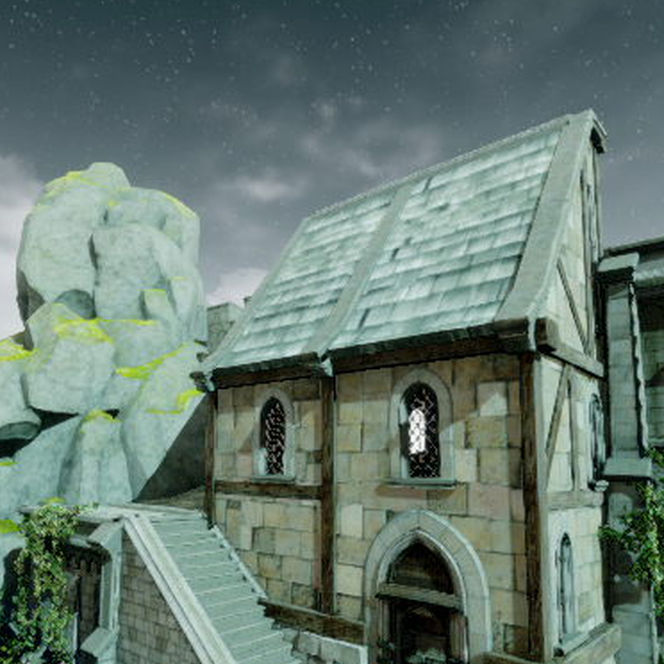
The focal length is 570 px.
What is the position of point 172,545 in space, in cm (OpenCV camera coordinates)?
(-382, 510, 1277)

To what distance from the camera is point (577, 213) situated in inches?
558

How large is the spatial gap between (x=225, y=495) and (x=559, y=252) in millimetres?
9381

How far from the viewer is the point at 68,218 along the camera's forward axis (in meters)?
24.7

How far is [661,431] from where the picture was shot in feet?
44.0

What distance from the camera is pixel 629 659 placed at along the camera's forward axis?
1188 centimetres

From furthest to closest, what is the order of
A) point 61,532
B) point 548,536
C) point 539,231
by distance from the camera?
point 61,532
point 539,231
point 548,536

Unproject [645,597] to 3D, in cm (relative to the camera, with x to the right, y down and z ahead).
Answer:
(631, 547, 1207)

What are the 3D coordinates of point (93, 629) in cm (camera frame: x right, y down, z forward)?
(-594, 742, 1281)

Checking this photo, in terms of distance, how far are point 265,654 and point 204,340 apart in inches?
618

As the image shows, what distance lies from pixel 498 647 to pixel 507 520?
7.16 ft

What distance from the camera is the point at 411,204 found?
54.3 feet

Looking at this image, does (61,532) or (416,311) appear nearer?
(416,311)

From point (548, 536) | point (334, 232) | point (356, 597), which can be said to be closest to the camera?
point (548, 536)

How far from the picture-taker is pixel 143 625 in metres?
11.4

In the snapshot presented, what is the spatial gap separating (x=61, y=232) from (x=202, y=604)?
61.2 ft

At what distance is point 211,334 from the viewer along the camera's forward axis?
23.2m

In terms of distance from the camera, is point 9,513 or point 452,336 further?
point 9,513

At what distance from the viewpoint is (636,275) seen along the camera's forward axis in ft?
46.8

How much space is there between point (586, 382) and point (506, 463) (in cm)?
388

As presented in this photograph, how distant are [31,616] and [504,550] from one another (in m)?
13.4

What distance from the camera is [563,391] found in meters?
11.6
